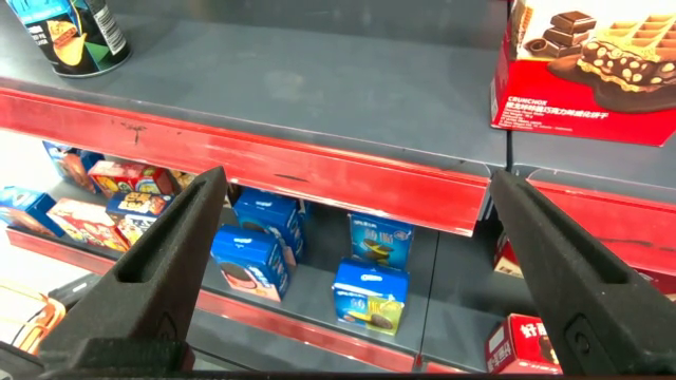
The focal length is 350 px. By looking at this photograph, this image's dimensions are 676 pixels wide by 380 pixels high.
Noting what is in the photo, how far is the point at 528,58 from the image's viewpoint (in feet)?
0.606

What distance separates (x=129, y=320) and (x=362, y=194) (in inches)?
7.13

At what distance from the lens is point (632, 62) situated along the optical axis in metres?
0.172

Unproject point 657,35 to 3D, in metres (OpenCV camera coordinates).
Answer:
(0.149, -0.071, 0.160)

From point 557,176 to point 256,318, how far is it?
1.758 ft

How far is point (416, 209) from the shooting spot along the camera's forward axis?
228mm

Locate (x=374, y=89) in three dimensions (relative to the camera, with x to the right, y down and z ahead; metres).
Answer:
(0.029, -0.076, 0.265)

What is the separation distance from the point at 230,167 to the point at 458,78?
18.7cm

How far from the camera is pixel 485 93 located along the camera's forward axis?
252 millimetres

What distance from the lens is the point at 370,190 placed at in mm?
233

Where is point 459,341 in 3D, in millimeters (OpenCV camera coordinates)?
(189, 235, 529)

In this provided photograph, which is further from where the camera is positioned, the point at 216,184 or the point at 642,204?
the point at 642,204

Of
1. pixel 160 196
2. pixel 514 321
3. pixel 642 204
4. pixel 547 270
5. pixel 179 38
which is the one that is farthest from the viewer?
pixel 160 196

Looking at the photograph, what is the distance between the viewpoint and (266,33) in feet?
1.100

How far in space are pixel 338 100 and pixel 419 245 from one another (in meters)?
0.437

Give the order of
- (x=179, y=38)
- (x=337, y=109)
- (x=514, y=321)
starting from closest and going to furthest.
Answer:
(x=337, y=109) → (x=179, y=38) → (x=514, y=321)

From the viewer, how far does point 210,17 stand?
14.35 inches

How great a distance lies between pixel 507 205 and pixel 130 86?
0.304 m

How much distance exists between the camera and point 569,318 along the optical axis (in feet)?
0.265

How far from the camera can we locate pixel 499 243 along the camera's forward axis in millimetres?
596

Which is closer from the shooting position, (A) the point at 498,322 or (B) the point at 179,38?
(B) the point at 179,38

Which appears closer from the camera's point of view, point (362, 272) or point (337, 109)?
point (337, 109)

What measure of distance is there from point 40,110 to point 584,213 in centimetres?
41.8
